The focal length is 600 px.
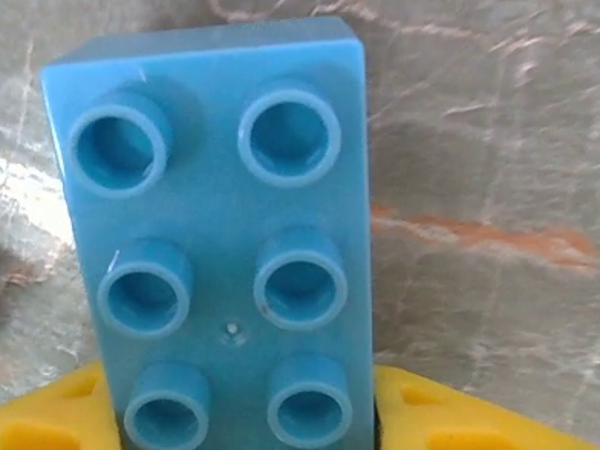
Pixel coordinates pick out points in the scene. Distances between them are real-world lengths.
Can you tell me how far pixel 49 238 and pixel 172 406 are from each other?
0.036 m

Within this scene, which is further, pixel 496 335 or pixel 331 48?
pixel 496 335

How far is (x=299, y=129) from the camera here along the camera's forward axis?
0.062 meters

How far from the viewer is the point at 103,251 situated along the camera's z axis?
65 mm

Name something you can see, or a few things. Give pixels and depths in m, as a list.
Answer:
- light blue brick (218, 253): 0.066 m
- desk (531, 39): 0.082 m

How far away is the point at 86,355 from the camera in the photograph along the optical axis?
101 mm

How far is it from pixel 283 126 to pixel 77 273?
0.052 meters

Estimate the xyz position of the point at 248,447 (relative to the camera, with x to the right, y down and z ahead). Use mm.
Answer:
(-7, 28, 78)

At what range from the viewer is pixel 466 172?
0.089 metres

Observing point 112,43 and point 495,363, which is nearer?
point 112,43

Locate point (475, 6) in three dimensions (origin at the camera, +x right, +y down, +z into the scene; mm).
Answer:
(24, -30, 80)

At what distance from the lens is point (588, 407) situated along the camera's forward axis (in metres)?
0.105

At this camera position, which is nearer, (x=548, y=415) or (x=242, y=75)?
(x=242, y=75)

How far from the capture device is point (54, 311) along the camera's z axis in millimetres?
98

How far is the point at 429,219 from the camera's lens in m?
0.092

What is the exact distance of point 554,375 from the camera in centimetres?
10.3
